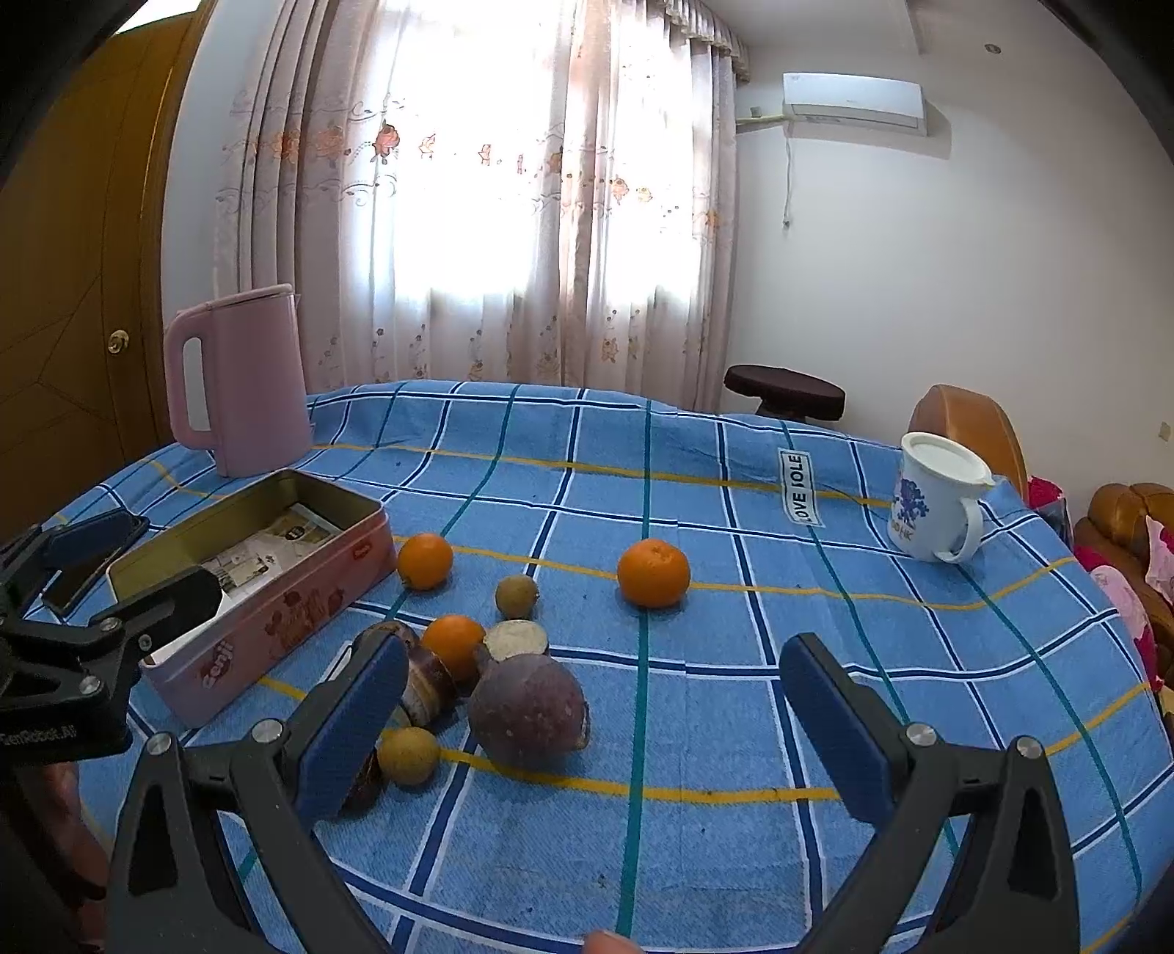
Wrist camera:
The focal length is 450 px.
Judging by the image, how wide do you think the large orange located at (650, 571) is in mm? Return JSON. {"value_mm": 46}
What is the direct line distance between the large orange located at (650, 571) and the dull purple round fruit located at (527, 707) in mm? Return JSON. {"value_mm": 134}
